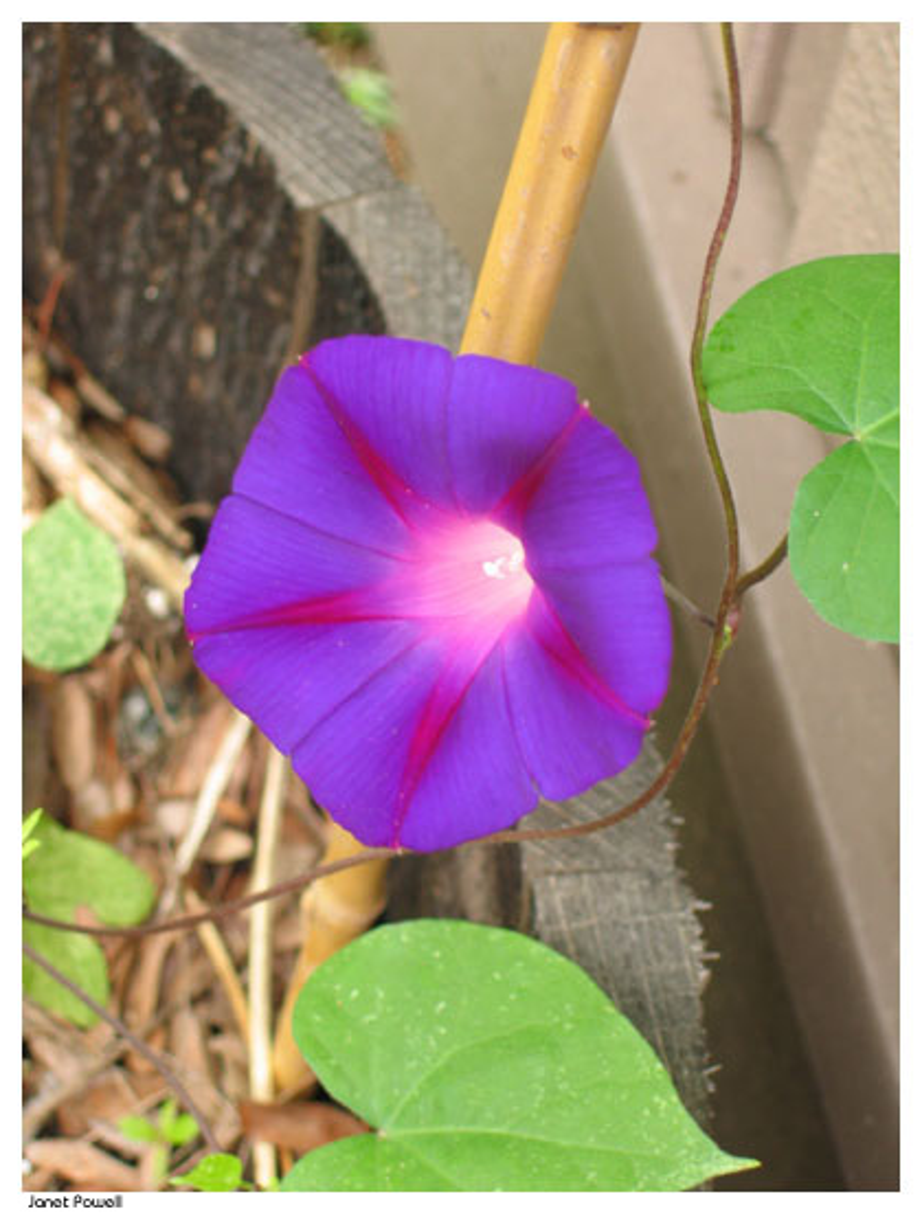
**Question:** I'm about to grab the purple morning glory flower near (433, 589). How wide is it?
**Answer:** about 0.070 metres

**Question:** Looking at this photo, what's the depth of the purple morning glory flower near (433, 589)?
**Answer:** about 0.283 metres

